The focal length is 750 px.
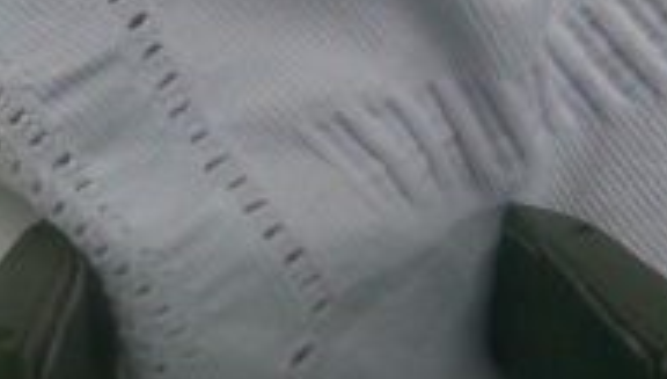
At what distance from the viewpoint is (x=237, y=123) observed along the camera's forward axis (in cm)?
8.6

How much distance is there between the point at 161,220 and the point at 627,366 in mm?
49

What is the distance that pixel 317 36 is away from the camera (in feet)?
0.299

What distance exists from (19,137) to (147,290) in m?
0.022

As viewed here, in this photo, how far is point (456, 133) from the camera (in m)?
0.095

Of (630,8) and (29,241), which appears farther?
(630,8)

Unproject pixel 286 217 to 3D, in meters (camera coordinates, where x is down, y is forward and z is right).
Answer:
(0.003, 0.084, -0.006)

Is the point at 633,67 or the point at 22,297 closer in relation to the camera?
the point at 22,297

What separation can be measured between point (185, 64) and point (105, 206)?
0.75 inches

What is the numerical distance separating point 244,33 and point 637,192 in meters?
0.056

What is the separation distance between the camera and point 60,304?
72 millimetres

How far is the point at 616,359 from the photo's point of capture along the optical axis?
2.98 inches

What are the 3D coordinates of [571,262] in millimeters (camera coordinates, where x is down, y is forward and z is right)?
(8, 85, 25)

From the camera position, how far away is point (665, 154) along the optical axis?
105 millimetres

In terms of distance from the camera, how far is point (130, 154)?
8.4 centimetres

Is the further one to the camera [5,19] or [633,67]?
[633,67]

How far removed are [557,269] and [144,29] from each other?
0.054m

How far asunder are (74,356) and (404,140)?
45 millimetres

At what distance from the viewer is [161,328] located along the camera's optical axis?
82 millimetres

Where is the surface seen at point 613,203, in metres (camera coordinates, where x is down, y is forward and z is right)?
(0.002, 0.104, 0.036)

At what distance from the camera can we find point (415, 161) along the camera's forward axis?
0.091 m
